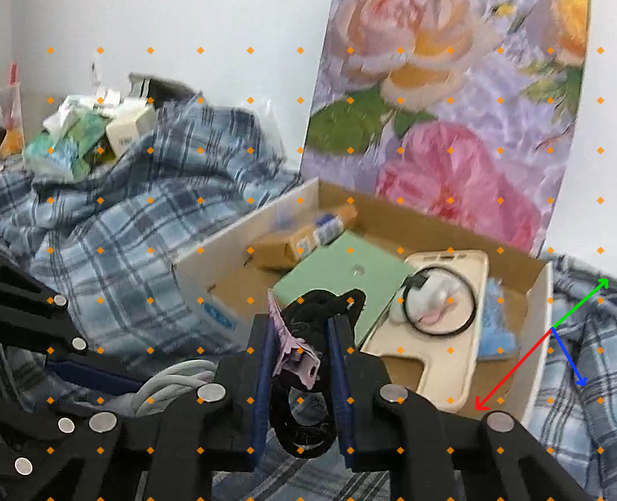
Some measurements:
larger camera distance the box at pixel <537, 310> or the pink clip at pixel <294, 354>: The box
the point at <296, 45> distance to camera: 43.2 centimeters
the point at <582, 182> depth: 29.4 centimeters
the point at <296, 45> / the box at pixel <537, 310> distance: 43.1 centimeters
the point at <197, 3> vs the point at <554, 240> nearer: The point at <554, 240>
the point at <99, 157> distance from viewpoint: 43.9 centimeters
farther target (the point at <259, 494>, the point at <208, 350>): The point at <208, 350>
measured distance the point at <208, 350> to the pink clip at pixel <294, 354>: 13.0 centimeters
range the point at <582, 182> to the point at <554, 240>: 7.8 centimeters
